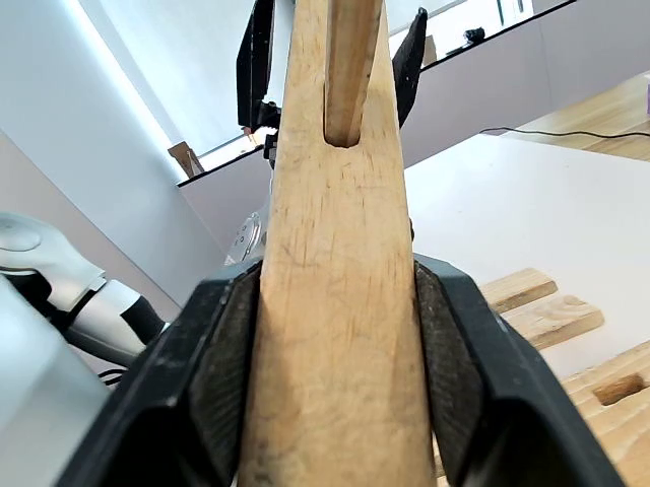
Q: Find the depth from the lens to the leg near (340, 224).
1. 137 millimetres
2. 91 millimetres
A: 2
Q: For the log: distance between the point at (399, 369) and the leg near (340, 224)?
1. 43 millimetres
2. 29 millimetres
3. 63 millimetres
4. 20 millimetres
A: 1
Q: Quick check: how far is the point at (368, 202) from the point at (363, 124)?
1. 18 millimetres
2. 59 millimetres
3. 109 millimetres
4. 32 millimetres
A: 4
